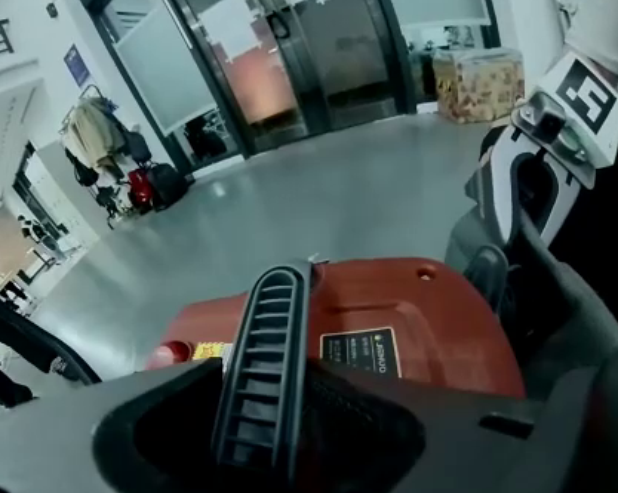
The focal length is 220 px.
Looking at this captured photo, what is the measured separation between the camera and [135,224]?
2.058m

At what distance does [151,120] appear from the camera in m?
2.055

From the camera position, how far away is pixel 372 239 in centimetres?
86.1

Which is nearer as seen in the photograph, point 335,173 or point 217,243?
point 217,243

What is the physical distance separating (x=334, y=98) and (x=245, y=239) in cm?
168.1

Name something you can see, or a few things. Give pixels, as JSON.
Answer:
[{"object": "black ribbed carry handle", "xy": [267, 319]}, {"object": "yellow label", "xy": [203, 351]}, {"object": "red vacuum cleaner", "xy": [434, 319]}, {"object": "black plate", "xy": [380, 351]}]

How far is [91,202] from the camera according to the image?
2334mm

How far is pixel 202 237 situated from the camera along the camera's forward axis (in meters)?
1.264

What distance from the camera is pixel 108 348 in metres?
0.710

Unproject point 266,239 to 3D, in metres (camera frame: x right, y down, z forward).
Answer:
(-0.203, -0.036, 1.051)

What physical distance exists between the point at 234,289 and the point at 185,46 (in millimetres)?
2474

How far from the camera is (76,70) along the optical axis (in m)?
1.250

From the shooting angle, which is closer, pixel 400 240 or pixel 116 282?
pixel 400 240

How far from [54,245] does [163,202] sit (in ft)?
20.423

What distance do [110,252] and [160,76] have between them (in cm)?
204.7

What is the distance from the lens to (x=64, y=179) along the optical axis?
1.950 metres

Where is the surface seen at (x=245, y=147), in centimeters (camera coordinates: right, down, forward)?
(-65.9, -109.9, 225.2)
